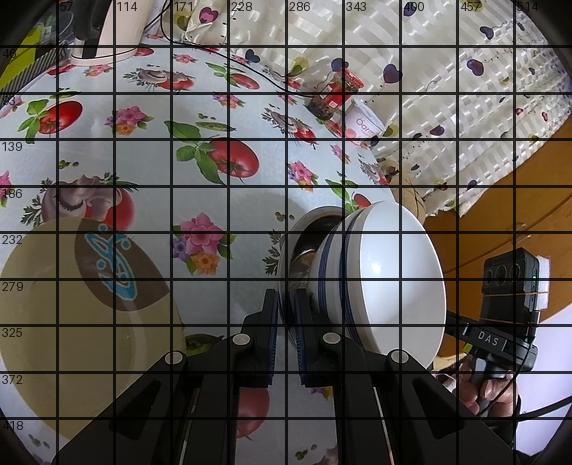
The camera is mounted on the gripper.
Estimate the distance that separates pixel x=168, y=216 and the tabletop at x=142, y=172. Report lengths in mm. 56 millimeters
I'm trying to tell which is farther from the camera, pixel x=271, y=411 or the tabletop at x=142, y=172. The tabletop at x=142, y=172
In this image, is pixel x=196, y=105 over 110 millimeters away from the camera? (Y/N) Y
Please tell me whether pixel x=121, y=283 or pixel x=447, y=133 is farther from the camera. Pixel x=447, y=133
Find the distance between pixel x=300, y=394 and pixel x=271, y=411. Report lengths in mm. 32 millimeters
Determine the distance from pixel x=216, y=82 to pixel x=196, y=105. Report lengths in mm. 107 millimeters
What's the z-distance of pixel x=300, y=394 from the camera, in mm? 164 millimeters
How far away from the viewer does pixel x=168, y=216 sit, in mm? 168 millimeters
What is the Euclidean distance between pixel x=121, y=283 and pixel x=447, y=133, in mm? 999 millimeters
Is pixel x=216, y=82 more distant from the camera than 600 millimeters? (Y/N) N
